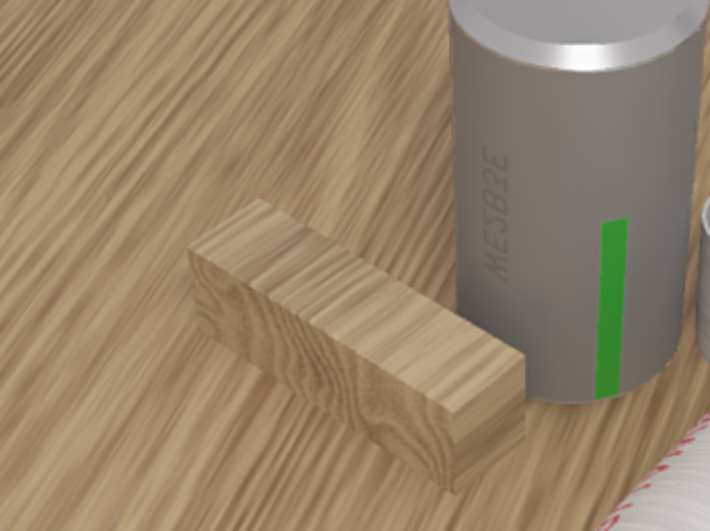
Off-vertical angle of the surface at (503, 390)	0 degrees
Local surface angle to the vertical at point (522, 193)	0 degrees
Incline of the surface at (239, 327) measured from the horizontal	90 degrees
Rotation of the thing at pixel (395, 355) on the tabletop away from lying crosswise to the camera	44 degrees
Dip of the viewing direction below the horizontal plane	41 degrees
